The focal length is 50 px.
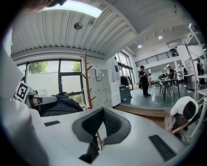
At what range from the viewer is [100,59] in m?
2.451

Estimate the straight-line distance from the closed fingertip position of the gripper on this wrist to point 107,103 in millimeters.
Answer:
1910

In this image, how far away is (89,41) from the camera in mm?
1483

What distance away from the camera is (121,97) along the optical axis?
2349 mm

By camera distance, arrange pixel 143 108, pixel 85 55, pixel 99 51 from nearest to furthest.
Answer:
pixel 85 55 → pixel 143 108 → pixel 99 51

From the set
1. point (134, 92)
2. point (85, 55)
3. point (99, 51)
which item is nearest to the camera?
point (85, 55)

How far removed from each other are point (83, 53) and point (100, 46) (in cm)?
77.9

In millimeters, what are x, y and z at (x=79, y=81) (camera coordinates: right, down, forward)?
(-1057, -60, 2019)

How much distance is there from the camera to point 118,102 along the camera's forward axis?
212.9 centimetres

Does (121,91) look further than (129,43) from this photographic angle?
Yes

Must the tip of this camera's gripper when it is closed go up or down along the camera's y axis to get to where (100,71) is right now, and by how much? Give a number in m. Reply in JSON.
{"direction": "up", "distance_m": 0.511}

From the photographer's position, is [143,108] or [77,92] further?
[77,92]

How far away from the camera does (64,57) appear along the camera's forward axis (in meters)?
1.608

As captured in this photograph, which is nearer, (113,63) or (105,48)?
(105,48)

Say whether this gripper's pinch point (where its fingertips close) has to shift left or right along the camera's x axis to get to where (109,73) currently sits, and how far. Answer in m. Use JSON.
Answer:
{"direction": "right", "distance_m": 0.258}

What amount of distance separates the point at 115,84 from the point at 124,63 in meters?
3.931

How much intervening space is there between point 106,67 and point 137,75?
4.776 meters

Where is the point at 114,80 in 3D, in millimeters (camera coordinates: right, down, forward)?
(528, -149, 2408)

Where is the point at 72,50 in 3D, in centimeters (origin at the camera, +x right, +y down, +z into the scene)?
(-128.7, -131.3, 153.1)

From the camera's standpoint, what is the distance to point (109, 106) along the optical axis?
1893 mm

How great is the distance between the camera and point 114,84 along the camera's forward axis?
2.141 metres

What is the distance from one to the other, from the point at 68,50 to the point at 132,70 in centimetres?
648.1

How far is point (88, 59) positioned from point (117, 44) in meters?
1.426

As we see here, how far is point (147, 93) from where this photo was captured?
2.133 meters

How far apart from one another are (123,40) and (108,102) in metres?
2.528

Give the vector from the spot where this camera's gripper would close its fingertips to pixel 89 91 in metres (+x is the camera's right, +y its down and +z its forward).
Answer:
(-0.182, 0.050, 0.502)

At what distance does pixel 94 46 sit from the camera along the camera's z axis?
71.09 inches
